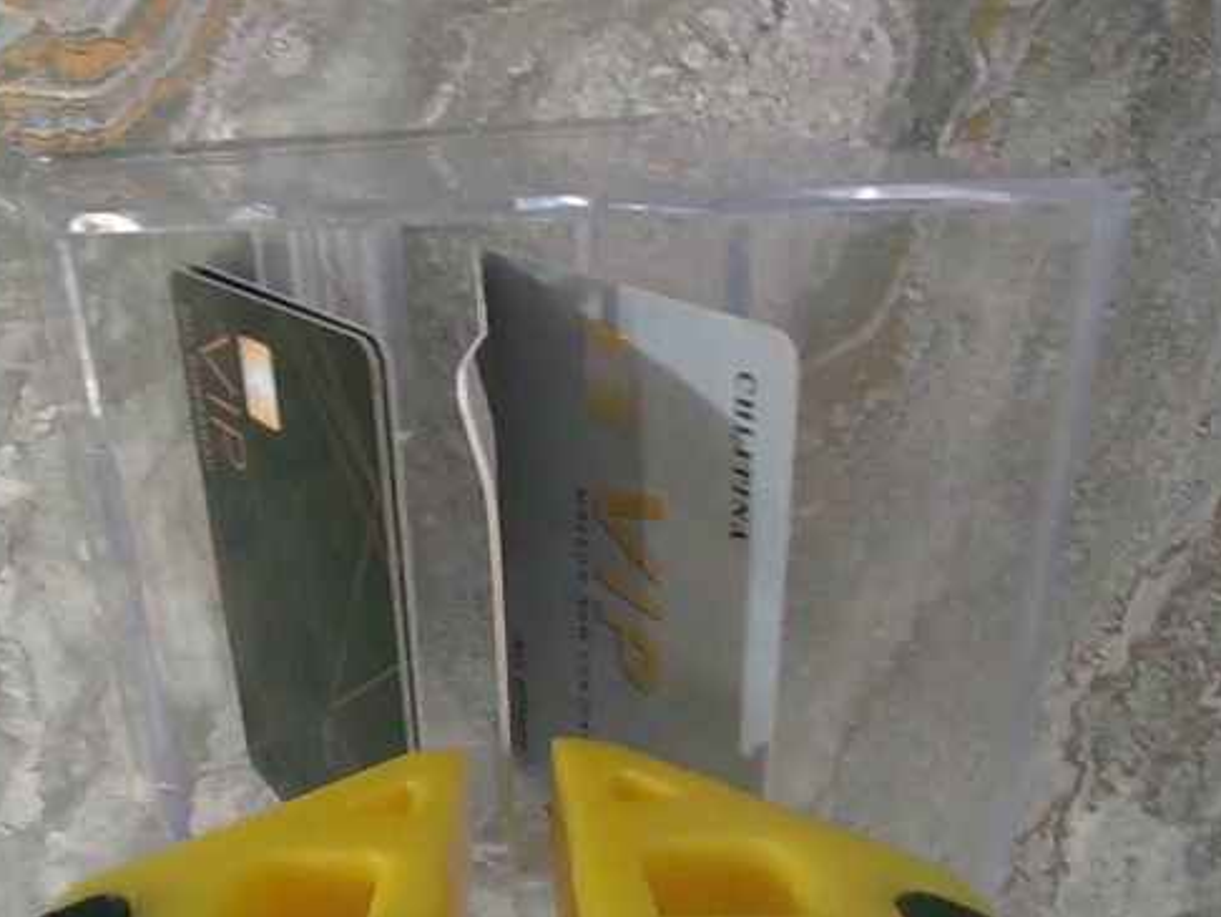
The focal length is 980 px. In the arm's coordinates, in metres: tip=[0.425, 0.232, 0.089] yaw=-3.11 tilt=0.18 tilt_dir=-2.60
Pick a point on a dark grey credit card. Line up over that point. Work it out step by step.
Dark grey credit card: pixel (295, 551)
Where the gripper would land: (427, 475)
Gap right in the image ~ -0.020 m
Gap up in the image ~ 0.006 m (measured parallel to the ground, though from here the point appears below the landing spot)
Image right, in the arm's axes = (cos(yaw), sin(yaw)) = (cos(-3.11), sin(-3.11)) = (-1.000, -0.032)
Image up, in the arm's axes = (-sin(yaw), cos(yaw)) = (0.032, -1.000)
Move = gap right * image right + gap up * image up = -0.020 * (-1.000, -0.032) + 0.006 * (0.032, -1.000) = (0.020, -0.005) m
New position = tip + move = (0.425, 0.232) + (0.020, -0.005) = (0.445, 0.227) m
Distance to move = sqrt(0.020**2 + (-0.005)**2) = 0.021 m
Lined up before moving (within 0.02 m)? 0.021 >= 0.02, so no
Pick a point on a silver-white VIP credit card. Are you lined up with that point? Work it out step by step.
Silver-white VIP credit card: pixel (651, 538)
Where the gripper would land: (427, 475)
Gap right in the image ~ 0.019 m
Gap up in the image ~ 0.016 m (measured parallel to the ground, though from here the point appears below the landing spot)
Image right, in the arm's axes = (cos(yaw), sin(yaw)) = (cos(-3.11), sin(-3.11)) = (-1.000, -0.032)
Image up, in the arm's axes = (-sin(yaw), cos(yaw)) = (0.032, -1.000)
Move = gap right * image right + gap up * image up = 0.019 * (-1.000, -0.032) + 0.016 * (0.032, -1.000) = (-0.018, -0.017) m
New position = tip + move = (0.425, 0.232) + (-0.018, -0.017) = (0.407, 0.215) m
Distance to move = sqrt((-0.018)**2 + (-0.017)**2) = 0.025 m
Lined up (within 0.02 m)? 0.025 >= 0.02, so no
